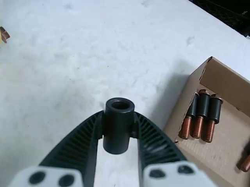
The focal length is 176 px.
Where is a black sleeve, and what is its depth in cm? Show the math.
Position in the image: (118, 128)
Edge pixels: (118, 97), (118, 154)
Apparent size = 154 - 97 = 57 px
Actual size: about 4.2 cm
Depth = focal length * actual size / apparent size = 176 * 4.2 / 57 = 13.0 cm
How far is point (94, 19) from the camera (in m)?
0.29
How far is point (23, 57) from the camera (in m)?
0.22
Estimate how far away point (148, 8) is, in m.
0.34
